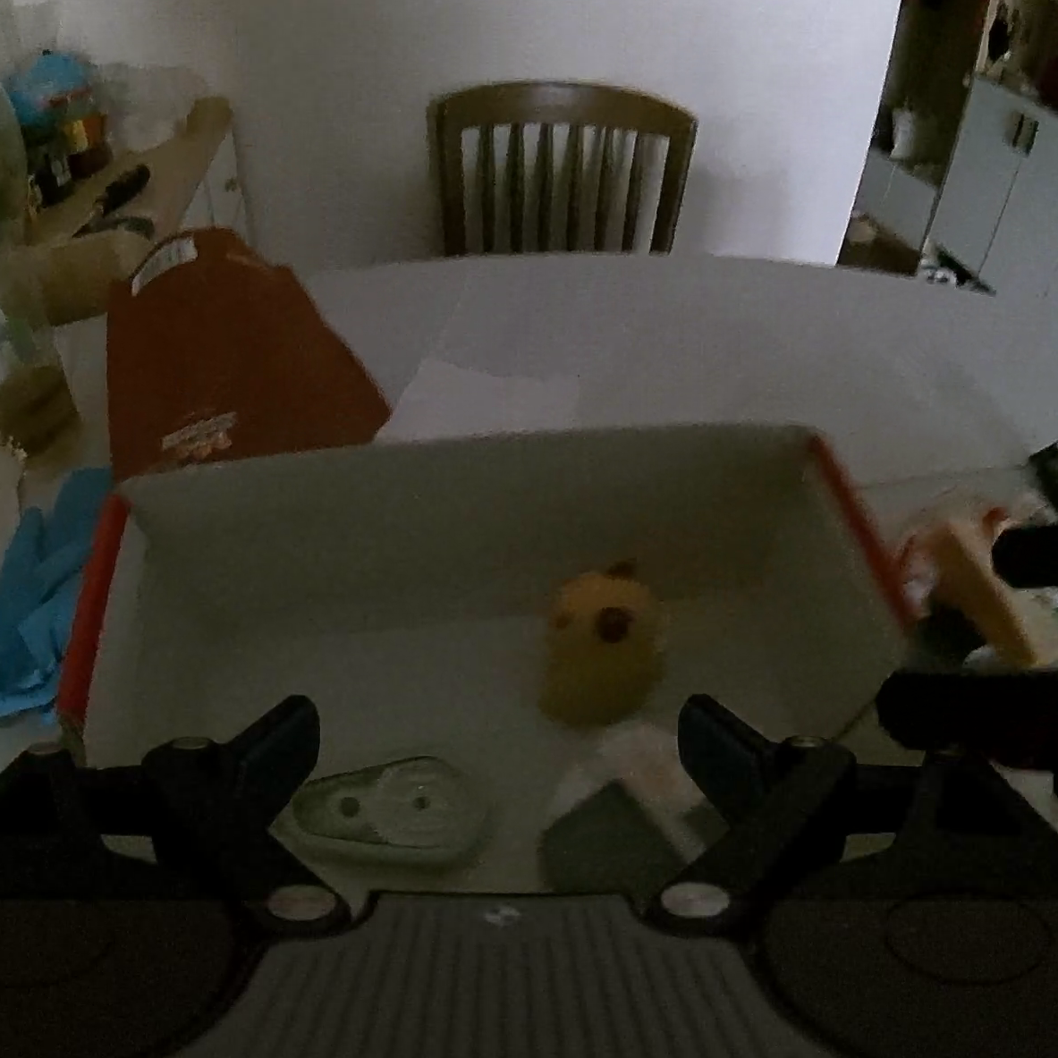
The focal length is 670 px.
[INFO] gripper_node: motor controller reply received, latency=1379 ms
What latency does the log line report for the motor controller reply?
The log line reports a latency of 1379 ms.
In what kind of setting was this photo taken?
It was taken indoors, in a dimly lit room with a table and a chair.
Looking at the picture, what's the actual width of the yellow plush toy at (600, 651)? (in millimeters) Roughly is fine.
I'd estimate 44 mm.
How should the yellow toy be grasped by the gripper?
Gently, around its body.
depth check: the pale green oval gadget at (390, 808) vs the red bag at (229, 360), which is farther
The red bag sits farther back.
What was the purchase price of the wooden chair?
The photo cannot show its price.
